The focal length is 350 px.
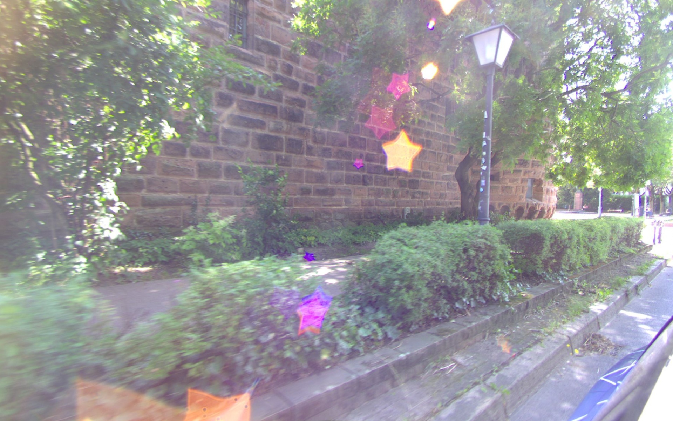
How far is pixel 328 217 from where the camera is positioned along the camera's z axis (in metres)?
11.2

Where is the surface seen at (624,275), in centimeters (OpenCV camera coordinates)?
(551, 126, 656)

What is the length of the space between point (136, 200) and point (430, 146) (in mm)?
11305

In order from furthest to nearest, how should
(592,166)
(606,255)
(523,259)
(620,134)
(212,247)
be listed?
(592,166)
(620,134)
(606,255)
(212,247)
(523,259)

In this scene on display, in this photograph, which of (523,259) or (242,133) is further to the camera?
(242,133)

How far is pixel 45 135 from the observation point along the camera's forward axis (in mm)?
4812

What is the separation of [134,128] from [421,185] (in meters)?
12.1

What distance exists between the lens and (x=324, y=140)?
10.8 meters

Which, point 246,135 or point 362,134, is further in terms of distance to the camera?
point 362,134

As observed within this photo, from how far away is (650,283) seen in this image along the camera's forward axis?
6743mm

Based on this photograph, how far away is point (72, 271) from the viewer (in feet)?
16.3

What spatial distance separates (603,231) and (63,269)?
8.95 metres

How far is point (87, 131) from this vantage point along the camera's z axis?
467 centimetres

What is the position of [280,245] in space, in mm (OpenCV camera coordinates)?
(-1098, 794, 7370)

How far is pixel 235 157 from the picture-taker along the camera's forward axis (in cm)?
893

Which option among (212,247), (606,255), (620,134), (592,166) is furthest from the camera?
(592,166)

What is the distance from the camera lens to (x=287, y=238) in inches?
299

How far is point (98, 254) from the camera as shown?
5.41m

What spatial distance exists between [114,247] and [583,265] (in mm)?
8578

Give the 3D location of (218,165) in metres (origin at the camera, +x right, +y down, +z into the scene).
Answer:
(-2.80, -0.97, 8.55)

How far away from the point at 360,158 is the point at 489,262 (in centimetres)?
606

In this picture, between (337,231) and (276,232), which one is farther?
(337,231)

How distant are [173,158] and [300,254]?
11.8 feet
